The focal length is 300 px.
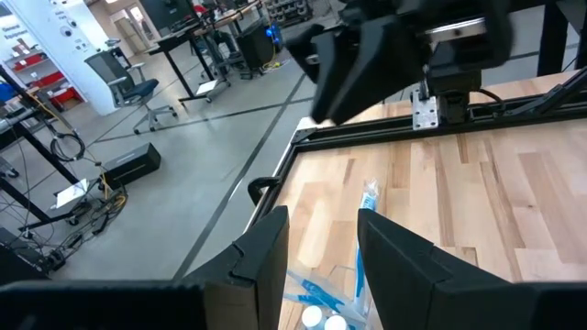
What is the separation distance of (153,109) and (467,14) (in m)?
4.958

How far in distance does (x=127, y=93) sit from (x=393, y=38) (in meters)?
4.290

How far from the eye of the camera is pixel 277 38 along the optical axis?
470.1 centimetres

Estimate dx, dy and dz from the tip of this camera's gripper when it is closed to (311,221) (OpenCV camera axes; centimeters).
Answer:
(1.8, 8.1, 44.5)

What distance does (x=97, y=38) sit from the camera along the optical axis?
491.5 centimetres

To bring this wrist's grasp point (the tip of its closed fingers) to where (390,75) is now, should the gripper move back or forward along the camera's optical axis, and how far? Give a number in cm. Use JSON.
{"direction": "forward", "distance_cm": 10.7}

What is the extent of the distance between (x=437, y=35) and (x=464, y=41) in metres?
0.023

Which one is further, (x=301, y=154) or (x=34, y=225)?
(x=34, y=225)

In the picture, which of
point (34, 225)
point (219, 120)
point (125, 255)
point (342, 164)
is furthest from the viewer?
point (219, 120)

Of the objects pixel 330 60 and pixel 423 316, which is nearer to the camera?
pixel 423 316

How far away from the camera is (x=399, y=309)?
73mm

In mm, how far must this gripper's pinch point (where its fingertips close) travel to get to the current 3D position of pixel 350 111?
128

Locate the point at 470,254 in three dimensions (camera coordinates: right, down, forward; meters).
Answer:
(0.237, 0.118, 0.402)

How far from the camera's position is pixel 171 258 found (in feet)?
6.465

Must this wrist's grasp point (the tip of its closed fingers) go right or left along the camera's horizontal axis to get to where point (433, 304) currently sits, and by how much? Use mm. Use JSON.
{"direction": "right", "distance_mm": 17}

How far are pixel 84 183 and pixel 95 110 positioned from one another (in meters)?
2.869

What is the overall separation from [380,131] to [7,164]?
190.35 inches

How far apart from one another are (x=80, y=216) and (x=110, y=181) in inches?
16.69

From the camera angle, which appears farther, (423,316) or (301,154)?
(301,154)

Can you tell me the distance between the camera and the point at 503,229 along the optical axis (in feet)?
1.350

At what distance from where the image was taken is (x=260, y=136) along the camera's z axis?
2.876 meters

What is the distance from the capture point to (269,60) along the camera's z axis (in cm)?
455.7

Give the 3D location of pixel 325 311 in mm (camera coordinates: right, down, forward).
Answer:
(31, 152, 313)

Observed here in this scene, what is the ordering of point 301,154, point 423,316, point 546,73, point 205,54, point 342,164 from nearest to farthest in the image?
1. point 423,316
2. point 342,164
3. point 301,154
4. point 546,73
5. point 205,54

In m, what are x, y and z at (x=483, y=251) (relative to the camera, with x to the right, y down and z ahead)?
(0.253, 0.113, 0.397)

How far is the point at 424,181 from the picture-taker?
1.754 ft

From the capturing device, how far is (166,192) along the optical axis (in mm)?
2694
